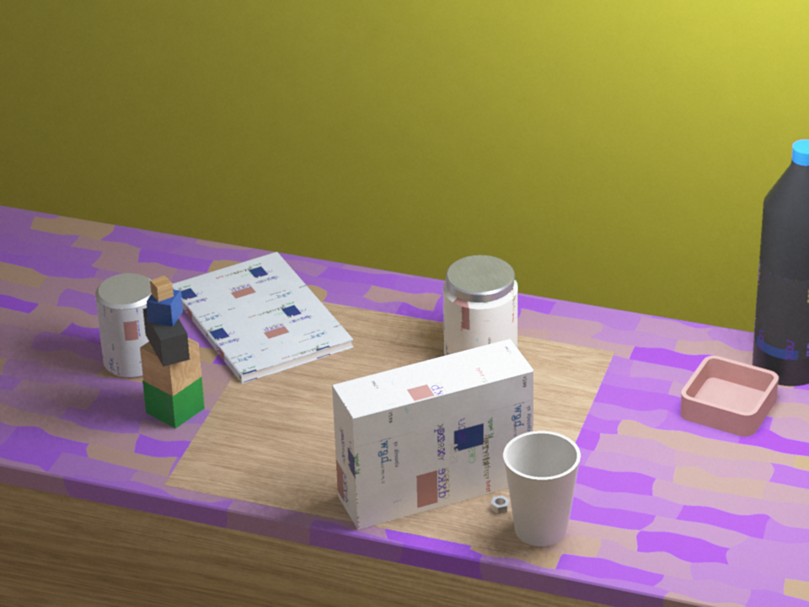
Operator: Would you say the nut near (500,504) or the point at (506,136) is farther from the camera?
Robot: The point at (506,136).
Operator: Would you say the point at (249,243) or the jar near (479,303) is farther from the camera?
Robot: The point at (249,243).
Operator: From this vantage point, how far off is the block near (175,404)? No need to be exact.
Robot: 10 feet.
